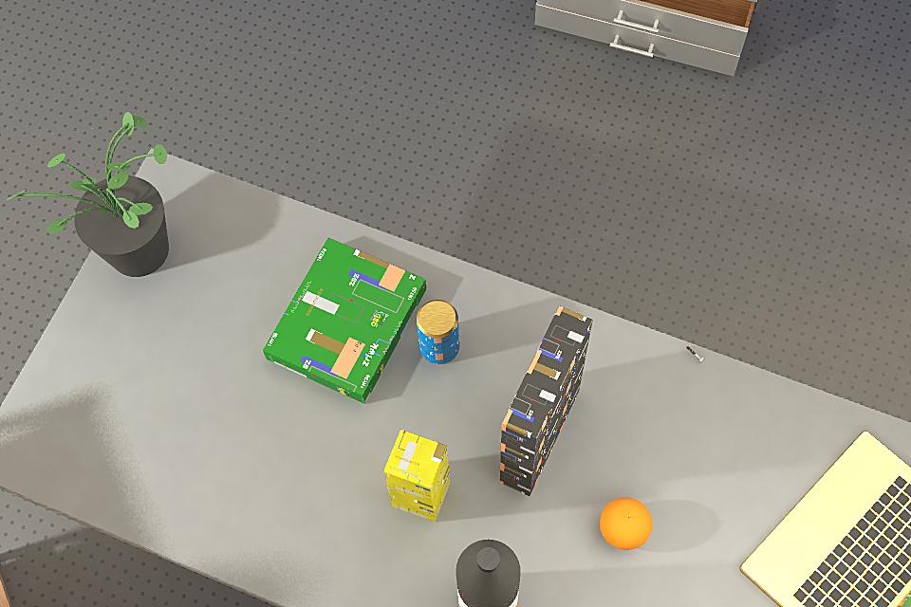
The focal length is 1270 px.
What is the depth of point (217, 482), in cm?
202.7
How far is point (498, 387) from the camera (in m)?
2.081
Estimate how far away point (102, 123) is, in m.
3.075
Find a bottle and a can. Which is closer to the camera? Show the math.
Bottle: pixel (488, 575), depth ≈ 167.3 cm
Can: pixel (438, 331), depth ≈ 199.1 cm
Compare the depths: 167.3 < 199.1
Closer: bottle
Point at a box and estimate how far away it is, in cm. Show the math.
Pixel: (345, 320)
Edge pixels: (312, 379), (377, 258)
Span in the image = √((377 − 312)² + (379 − 258)²) = 137 px
True span ≈ 23.5 cm
Depth = focal length × true span ÷ span in the image = 1270 × 23.5 ÷ 137 = 217.8 cm
